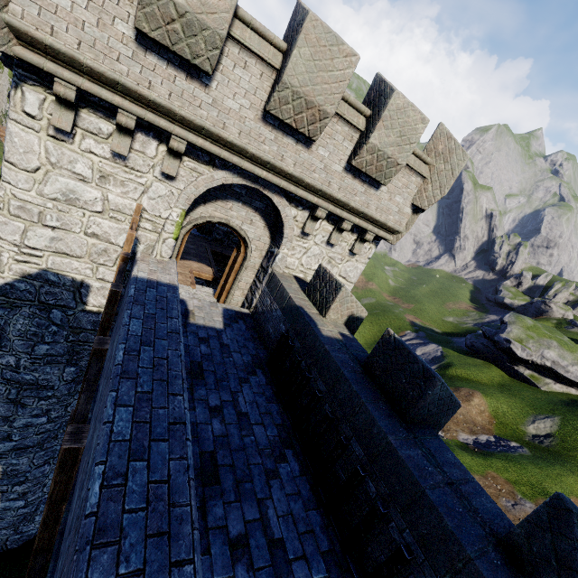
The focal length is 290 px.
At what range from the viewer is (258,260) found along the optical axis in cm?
950

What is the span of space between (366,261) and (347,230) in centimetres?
185

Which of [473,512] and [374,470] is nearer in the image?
[473,512]

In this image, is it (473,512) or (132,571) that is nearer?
(132,571)

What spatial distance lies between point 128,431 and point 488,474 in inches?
1109

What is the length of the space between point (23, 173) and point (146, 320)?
13.6 feet

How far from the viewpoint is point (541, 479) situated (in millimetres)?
22094

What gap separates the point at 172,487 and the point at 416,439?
356cm

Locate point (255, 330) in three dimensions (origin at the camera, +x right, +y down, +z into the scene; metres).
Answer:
(-1.01, 1.25, 8.59)

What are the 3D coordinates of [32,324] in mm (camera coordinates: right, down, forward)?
(-6427, 895, 7254)

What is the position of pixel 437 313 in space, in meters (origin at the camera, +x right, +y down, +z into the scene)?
(32.82, 5.49, 63.84)

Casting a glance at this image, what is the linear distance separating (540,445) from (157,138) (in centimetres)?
3788

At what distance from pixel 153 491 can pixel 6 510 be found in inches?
426

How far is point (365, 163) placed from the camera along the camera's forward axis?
24.4 feet

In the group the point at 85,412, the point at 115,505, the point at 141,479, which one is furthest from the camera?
the point at 141,479

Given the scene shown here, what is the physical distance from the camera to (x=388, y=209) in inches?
347

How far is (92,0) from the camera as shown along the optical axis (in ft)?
15.5

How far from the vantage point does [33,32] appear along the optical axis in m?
4.64

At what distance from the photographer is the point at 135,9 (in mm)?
4953

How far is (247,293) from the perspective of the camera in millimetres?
9891

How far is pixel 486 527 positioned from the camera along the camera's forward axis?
3564 millimetres

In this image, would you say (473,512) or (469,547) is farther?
(473,512)

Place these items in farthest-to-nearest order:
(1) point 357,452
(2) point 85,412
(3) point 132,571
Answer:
1. (1) point 357,452
2. (3) point 132,571
3. (2) point 85,412
